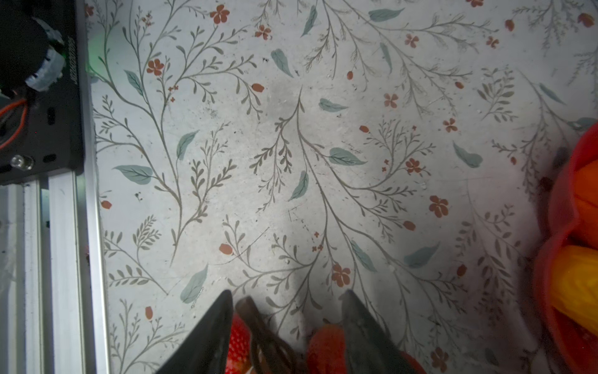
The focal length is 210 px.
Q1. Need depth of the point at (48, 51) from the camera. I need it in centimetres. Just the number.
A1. 17.6

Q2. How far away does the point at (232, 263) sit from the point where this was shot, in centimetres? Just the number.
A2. 16.4

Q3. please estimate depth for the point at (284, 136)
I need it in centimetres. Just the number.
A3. 18.2

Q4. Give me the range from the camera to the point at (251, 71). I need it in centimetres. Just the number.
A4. 19.3

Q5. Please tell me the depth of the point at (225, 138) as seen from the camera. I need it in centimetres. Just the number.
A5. 18.2

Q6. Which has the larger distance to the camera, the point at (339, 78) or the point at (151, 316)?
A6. point at (339, 78)

